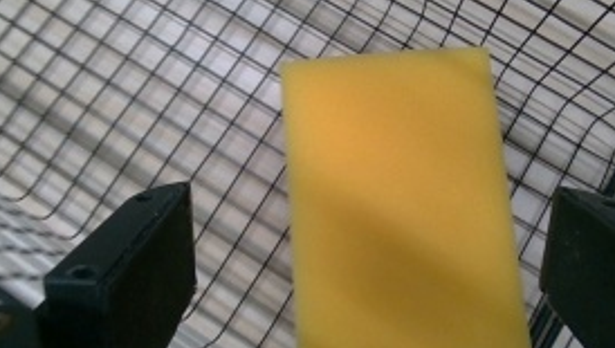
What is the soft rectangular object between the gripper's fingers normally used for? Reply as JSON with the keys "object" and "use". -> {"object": "sponge", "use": "wiping and cleaning surfaces or dishes"}
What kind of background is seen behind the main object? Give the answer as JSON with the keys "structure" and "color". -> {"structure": "wire mesh or grid", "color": "black or dark"}
Pick the nearer of point (411, 79) and point (111, 277). Answer in a sentence. -> Between point (111, 277) and point (411, 79), the nearer to the camera turns out to be point (111, 277).
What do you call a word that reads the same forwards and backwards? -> A palindrome
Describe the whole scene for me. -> A yellow rectangular sponge sits between two black gripper fingers, which show at the left and right edges of the view. Behind it is a grid of thin dark wires, with a pale, striped-looking surface visible through the gaps.
